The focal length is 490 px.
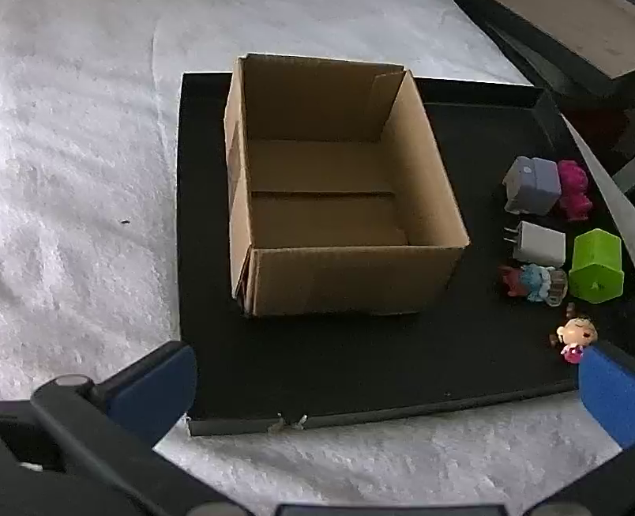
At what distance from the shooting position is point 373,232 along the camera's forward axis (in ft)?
1.456

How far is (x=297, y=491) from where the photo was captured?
1.030 feet

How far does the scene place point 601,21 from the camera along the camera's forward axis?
68.3 centimetres

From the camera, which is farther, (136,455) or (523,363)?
(523,363)

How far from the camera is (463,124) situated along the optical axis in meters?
0.532

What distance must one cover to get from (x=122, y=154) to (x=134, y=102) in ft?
0.256

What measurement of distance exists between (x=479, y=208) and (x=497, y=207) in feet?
0.068

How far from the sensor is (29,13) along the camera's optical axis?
56.7 cm

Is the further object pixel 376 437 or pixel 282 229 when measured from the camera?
pixel 282 229

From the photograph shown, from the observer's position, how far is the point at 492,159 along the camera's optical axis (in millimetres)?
506

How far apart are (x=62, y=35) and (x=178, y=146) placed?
29.3 centimetres

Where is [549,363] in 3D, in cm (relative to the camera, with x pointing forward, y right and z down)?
(38.1, 19.4, 9.5)

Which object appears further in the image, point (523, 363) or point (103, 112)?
point (103, 112)

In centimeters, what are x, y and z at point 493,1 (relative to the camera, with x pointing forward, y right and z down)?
(66.5, 27.1, -40.5)

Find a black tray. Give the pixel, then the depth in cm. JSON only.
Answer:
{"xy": [366, 374], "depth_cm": 36.9}

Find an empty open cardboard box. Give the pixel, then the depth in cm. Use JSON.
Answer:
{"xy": [334, 184], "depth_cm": 46.4}

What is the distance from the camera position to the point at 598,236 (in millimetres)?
403

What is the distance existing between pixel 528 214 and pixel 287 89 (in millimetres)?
272

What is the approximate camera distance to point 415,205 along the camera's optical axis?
423 millimetres
